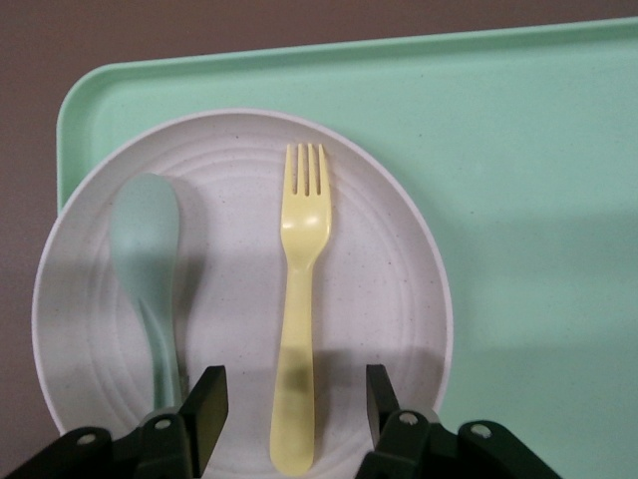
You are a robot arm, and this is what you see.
the move, not forward, that aims the claw at the plate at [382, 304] (m)? No need to be exact. Just the number. Positive means left and up.
[-0.04, +0.03]

Determine the vertical component, in the gripper camera image, of the fork's offset from the gripper's pointing line. (in m) No need to be exact. Just the number. Positive means up.
+0.07

Starting from the current fingertip position, how should the arm move in the gripper frame to reach the tray at [505, 129] (m)? No need to be exact. Just the number. Positive means left and up and forward.
[-0.10, +0.11, +0.04]

Is the spoon inside 0.04 m of the manipulator's finger tips? Answer yes or no.
No.

